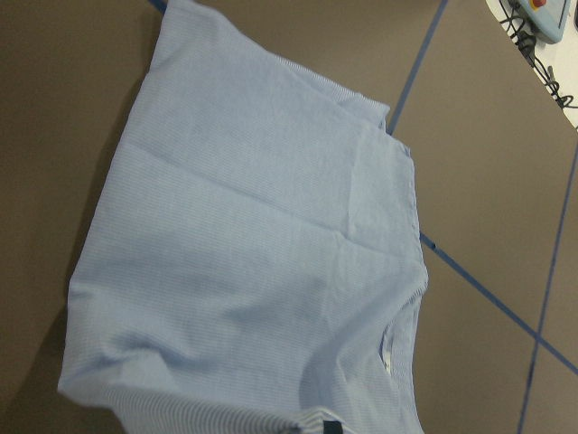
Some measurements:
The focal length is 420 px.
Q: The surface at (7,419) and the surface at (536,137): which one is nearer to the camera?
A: the surface at (7,419)
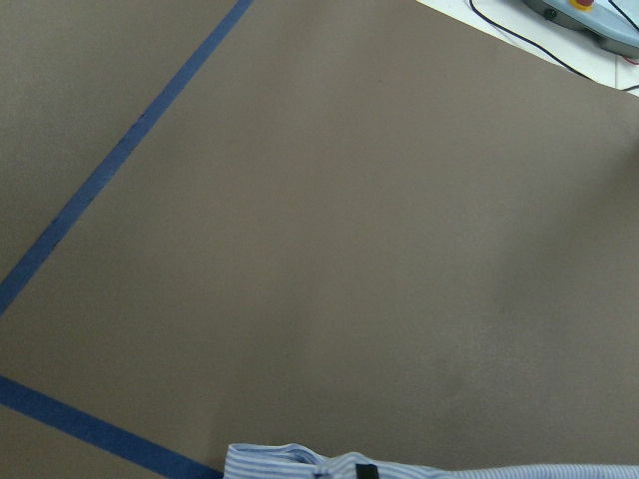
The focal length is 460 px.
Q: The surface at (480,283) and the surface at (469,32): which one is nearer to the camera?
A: the surface at (480,283)
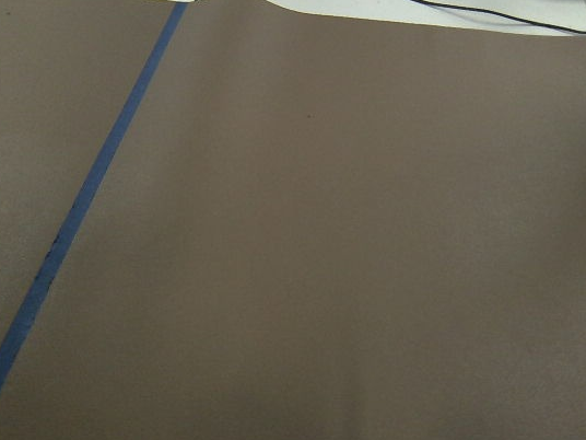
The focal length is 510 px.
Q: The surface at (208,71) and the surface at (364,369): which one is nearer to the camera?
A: the surface at (364,369)
